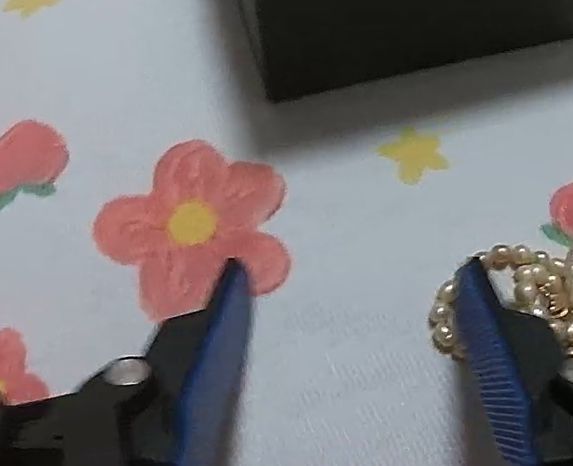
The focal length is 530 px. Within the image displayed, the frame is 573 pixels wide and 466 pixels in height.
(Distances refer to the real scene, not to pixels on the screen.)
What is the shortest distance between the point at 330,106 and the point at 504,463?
0.115m

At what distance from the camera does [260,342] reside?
0.128m

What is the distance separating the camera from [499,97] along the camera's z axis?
0.516 feet

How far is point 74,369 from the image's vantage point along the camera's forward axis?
12.7cm

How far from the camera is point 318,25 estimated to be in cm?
13.6

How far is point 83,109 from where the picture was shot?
0.167 meters

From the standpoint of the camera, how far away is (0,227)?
0.148 meters

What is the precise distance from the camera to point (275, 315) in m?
0.131

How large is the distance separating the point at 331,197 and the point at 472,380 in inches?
2.46

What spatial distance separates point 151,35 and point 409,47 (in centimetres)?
9.6

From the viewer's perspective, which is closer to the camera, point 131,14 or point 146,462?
point 146,462

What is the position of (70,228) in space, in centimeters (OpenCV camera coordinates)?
(-6.4, 0.1, 14.6)

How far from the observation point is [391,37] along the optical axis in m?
0.147

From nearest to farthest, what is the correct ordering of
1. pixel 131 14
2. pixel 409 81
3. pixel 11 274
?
pixel 11 274 < pixel 409 81 < pixel 131 14

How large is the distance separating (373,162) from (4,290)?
0.380ft

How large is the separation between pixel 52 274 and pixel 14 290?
1.3 centimetres

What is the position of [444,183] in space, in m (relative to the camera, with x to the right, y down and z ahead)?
(0.045, -0.014, 0.144)

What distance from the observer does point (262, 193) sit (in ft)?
0.482

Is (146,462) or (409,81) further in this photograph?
(409,81)

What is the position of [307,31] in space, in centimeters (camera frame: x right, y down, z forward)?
(0.5, -5.5, 13.7)

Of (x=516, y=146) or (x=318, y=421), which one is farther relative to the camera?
(x=516, y=146)

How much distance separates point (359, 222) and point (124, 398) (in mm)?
83

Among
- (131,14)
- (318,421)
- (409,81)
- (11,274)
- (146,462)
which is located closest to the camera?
(146,462)
